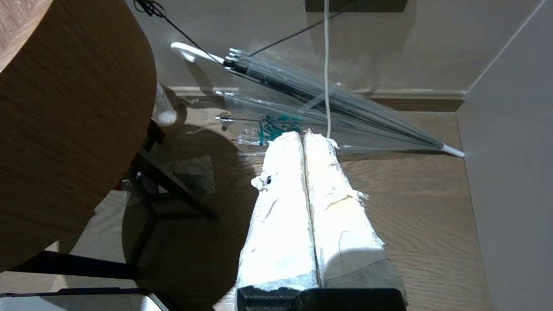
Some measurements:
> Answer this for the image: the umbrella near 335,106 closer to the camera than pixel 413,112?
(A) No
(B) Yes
(B)
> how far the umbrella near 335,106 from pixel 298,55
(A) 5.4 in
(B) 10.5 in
(A)
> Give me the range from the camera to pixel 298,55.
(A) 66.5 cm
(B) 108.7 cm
(A)
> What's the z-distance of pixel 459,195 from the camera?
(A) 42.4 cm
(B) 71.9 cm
(B)
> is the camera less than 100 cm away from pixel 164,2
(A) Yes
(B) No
(A)
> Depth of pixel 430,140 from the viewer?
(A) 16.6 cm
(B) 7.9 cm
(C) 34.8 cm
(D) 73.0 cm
(D)
